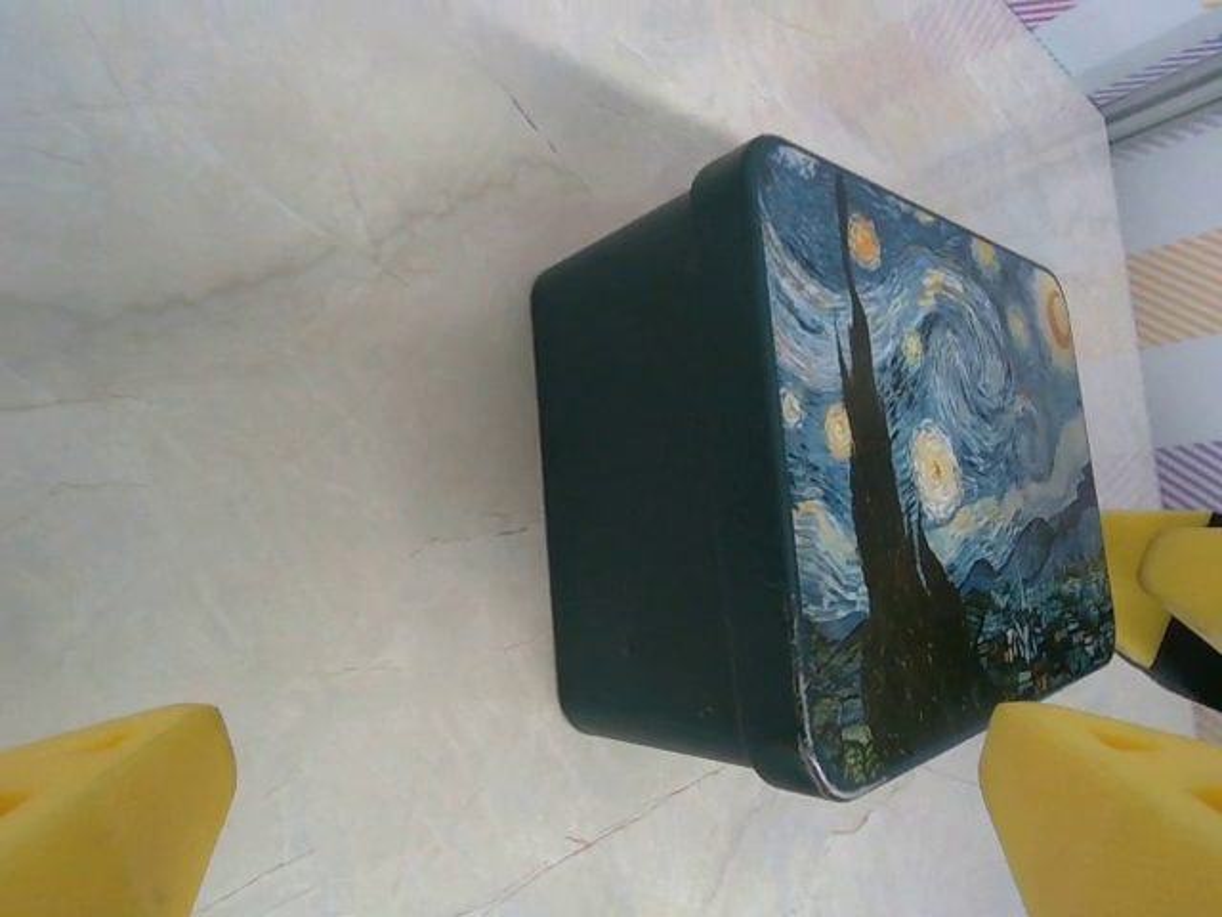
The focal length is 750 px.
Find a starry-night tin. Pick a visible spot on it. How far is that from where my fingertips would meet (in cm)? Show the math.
Where the fingertips would meet: pixel (606, 744), depth ~ 9.3 cm
Starry-night tin: pixel (825, 535), depth ~ 14.0 cm
Ahead = object depth - fingertip depth = 14.0 - 9.3 = 4.7 cm
Right of the fingertips ~ 4.1 cm
Down from the fingertips ~ -2.1 cm
Distance = sqrt(ahead**2 + right**2 + down**2) = sqrt(4.7**2 + 4.1**2 + (-2.1)**2) = 6.6 cm
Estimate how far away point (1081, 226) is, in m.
0.538
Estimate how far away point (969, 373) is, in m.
0.191
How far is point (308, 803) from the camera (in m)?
0.145
